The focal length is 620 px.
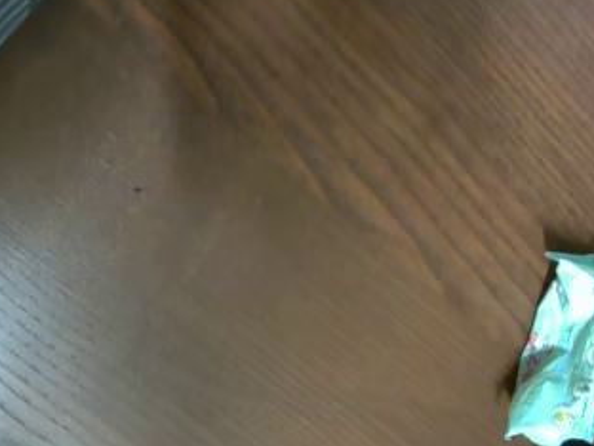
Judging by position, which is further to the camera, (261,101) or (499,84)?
(499,84)

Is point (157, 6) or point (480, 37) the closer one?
point (157, 6)

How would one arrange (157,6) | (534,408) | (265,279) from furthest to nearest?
(534,408) > (265,279) > (157,6)

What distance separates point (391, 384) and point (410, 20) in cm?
19.4

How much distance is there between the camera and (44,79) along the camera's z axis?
276 millimetres

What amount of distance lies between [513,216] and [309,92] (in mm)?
137

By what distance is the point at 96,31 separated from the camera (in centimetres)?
28.2

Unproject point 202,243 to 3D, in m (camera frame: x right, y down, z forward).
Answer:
(-0.047, 0.010, 0.304)

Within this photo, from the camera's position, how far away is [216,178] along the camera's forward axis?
304 millimetres

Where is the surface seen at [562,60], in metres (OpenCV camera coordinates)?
(0.147, -0.090, 0.362)

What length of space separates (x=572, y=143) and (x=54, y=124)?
28.2 cm

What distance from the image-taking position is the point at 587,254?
0.356 metres

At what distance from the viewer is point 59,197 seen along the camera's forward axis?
0.281 metres

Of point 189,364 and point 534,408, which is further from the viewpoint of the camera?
point 534,408

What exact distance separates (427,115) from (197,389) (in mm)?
187

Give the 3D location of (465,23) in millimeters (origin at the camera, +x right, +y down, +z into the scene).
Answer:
(88, -105, 342)

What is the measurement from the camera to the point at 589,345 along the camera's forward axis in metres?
0.341

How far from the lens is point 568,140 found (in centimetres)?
36.7

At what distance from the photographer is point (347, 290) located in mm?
330

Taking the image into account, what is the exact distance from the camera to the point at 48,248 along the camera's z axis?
281mm

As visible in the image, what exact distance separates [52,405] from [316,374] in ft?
0.446

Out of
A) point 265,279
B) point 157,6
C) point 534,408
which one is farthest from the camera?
point 534,408

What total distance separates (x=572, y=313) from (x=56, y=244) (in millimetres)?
273
